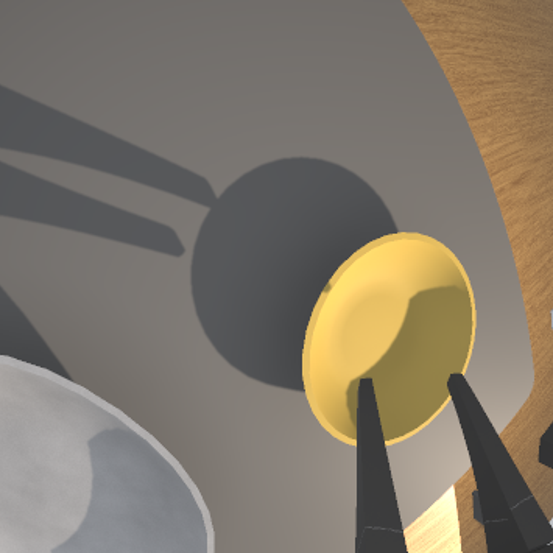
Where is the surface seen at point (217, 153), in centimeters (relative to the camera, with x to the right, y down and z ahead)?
(-2.5, -5.1, 13.5)

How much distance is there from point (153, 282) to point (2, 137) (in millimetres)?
94

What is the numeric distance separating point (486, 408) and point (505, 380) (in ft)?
0.092

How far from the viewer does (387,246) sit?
141mm

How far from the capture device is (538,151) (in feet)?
4.927

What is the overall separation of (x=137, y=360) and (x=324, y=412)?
0.267 ft

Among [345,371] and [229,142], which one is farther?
[345,371]

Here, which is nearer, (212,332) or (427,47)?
(212,332)

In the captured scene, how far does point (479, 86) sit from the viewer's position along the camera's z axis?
1.297 m

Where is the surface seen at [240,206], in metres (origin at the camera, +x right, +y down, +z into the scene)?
(-0.015, -0.029, 0.140)

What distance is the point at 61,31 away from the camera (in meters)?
0.105

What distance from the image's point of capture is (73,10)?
105 mm

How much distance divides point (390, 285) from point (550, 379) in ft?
8.316

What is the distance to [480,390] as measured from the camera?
8.09 inches

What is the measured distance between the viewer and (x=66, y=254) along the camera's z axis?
118 mm

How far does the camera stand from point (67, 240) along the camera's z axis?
11.8 centimetres
